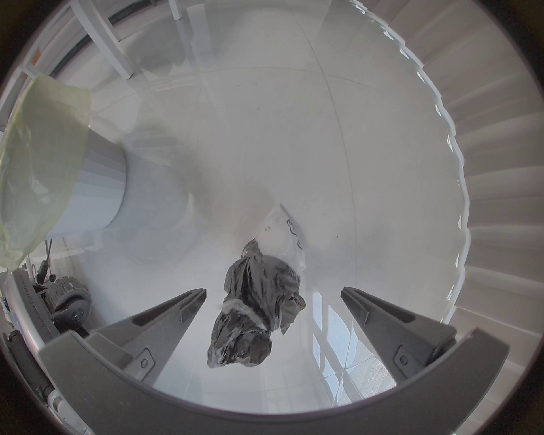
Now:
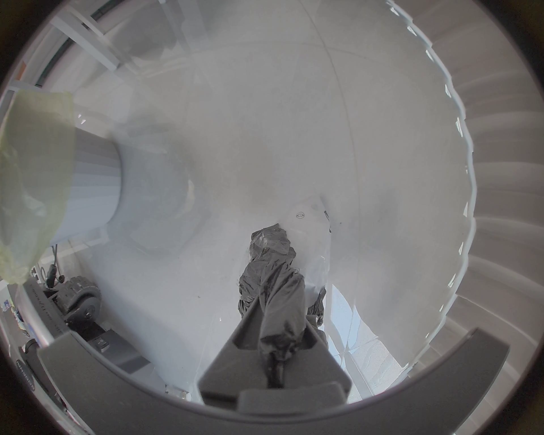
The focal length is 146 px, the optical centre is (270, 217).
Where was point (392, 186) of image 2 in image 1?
[384, 204]
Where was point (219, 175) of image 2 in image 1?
[220, 190]
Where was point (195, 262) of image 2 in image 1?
[190, 276]
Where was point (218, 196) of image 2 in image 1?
[217, 210]
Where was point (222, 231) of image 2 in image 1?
[219, 245]
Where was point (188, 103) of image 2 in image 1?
[195, 120]
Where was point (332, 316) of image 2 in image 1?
[328, 336]
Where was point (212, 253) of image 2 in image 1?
[208, 267]
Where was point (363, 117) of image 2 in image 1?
[356, 139]
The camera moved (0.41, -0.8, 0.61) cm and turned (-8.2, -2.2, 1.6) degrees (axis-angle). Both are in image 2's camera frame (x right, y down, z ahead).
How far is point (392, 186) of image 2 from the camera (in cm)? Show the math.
Same point in image 1: (384, 204)
Lens distortion: too large to triangulate
Depth by eye ≈ 23.6 cm
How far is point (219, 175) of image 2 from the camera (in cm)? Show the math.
Same point in image 1: (220, 190)
Lens distortion: small
Corrected for the turn = (220, 190) rotated by (8.2, 2.2, -1.6) degrees = (223, 170)
Parallax in y = 170 - 175 = -5 px, too small to triangulate
Depth by eye ≈ 21.3 cm
